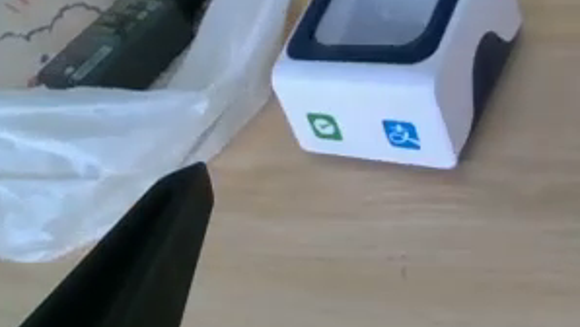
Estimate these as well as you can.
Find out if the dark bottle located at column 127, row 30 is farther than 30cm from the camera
Yes.

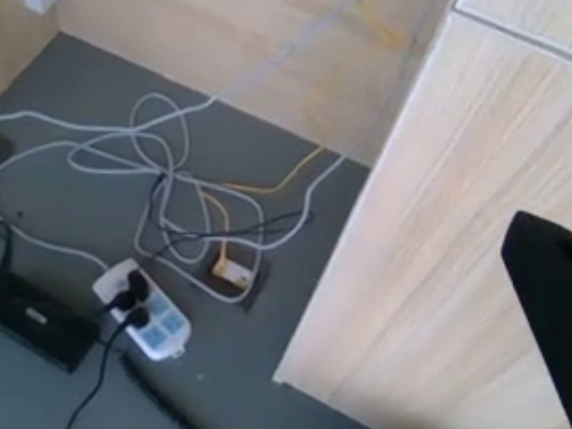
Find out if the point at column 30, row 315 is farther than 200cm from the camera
No.

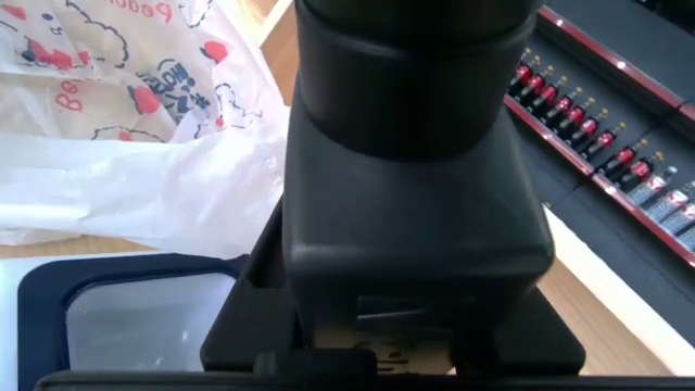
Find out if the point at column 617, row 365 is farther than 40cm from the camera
No.

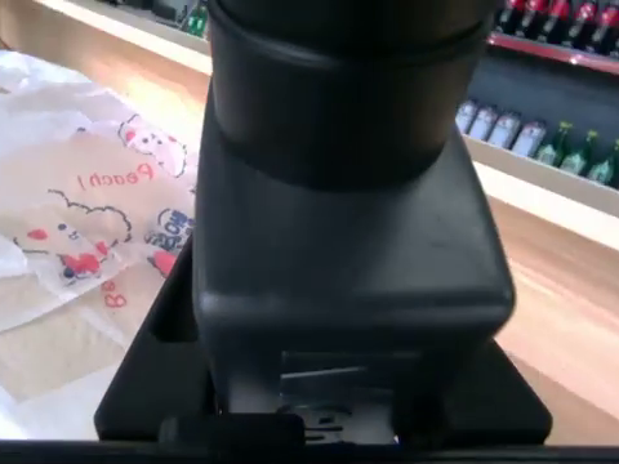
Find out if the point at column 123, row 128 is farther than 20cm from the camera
Yes.

